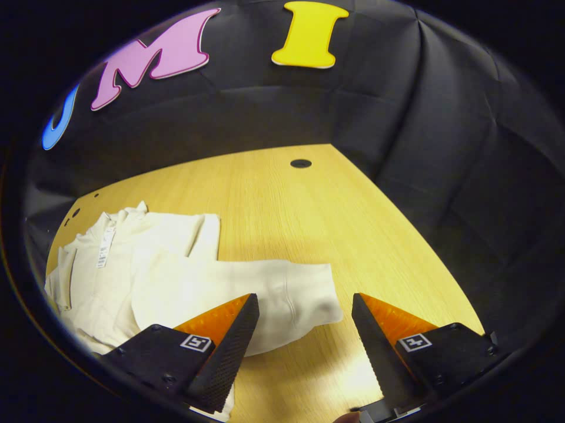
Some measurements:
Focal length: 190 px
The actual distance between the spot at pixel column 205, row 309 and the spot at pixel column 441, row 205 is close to 66 cm.
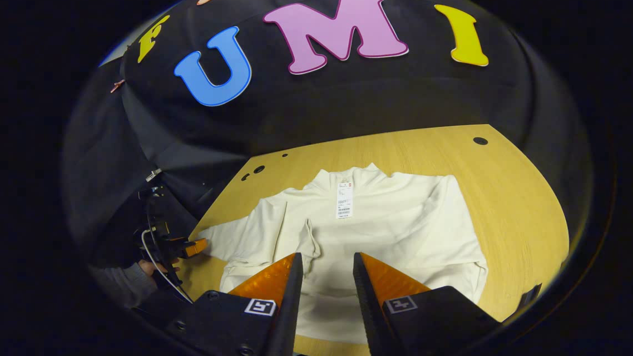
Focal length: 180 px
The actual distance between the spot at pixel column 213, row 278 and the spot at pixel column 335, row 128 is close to 67 cm.
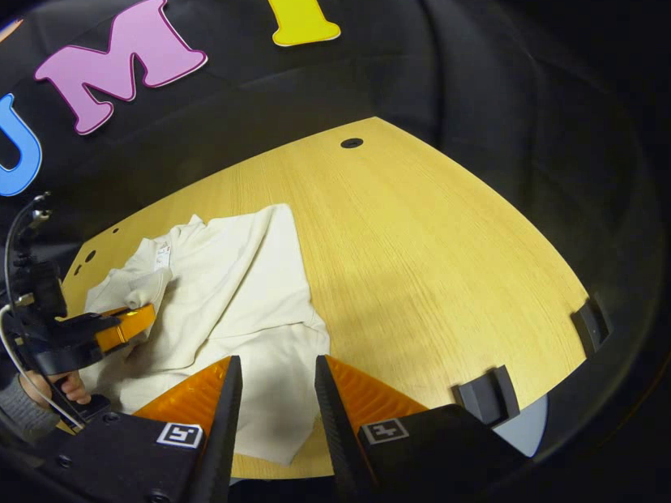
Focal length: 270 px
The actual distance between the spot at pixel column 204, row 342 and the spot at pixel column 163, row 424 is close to 25 cm.
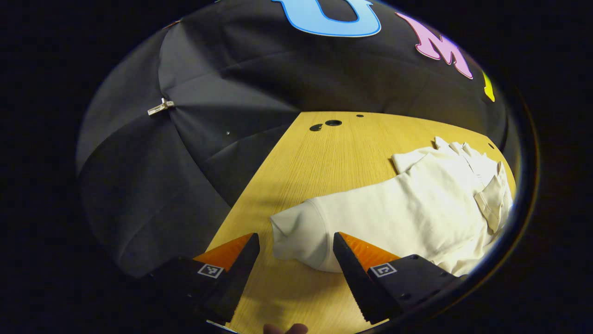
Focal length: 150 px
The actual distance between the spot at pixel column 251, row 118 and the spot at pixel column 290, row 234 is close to 50 cm.
